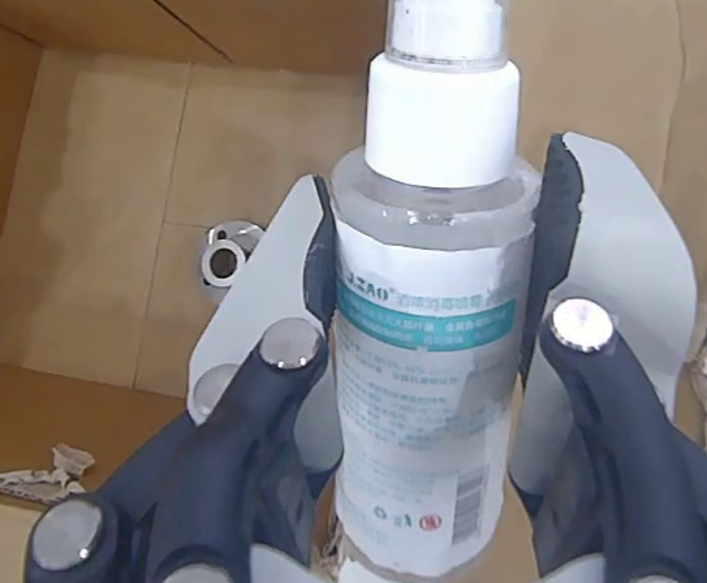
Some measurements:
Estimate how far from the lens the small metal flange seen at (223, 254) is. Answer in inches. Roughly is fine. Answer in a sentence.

The distance between the lens and the small metal flange seen at (223, 254) is 16 inches.

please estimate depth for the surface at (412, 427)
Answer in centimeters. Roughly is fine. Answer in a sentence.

The z-distance from the camera to the surface at (412, 427) is 12 centimeters.

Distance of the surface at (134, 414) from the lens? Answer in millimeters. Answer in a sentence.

The camera sees the surface at (134, 414) at a depth of 390 millimeters.

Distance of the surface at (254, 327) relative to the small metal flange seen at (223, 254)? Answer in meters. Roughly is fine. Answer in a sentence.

The estimated distance from the surface at (254, 327) to the small metal flange seen at (223, 254) is 0.33 meters.

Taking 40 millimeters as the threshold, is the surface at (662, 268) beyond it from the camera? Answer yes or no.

Yes.

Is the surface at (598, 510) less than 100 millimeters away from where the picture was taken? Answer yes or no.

Yes.

